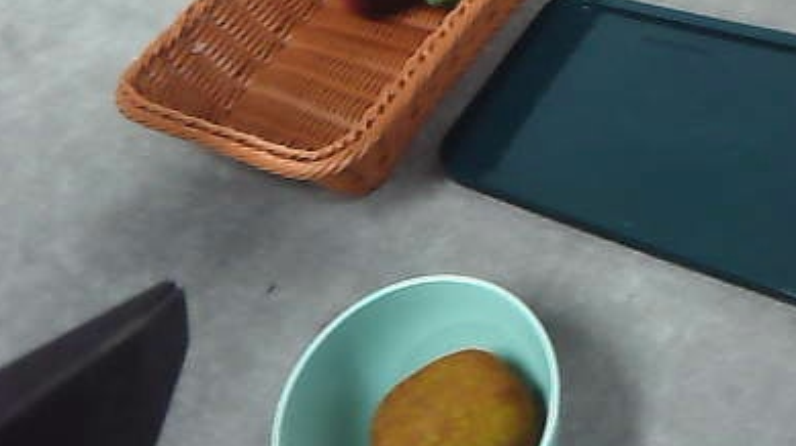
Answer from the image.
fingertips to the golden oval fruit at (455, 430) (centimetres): 27.8
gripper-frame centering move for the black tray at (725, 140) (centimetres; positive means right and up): [10.6, -13.1]
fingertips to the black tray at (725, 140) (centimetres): 38.1
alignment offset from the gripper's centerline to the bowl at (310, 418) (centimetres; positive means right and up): [-9.3, -20.4]
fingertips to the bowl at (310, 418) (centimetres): 31.1
